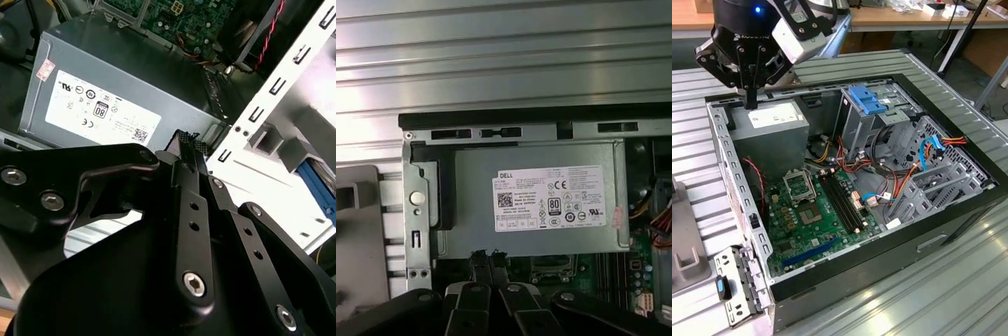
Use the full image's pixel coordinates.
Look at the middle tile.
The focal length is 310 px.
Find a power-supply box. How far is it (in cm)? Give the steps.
Location: (531, 200)
Endpoints: (456, 203), (626, 195)
Apparent size = sqrt((626 - 456)^2 + (203 - 195)^2) = 170 px
Actual size: about 11.8 cm
Distance from the camera = focal length * actual size / apparent size = 310 * 11.8 / 170 = 21.5 cm
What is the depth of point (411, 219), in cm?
20.0
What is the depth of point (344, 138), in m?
0.378
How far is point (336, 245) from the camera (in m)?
0.368
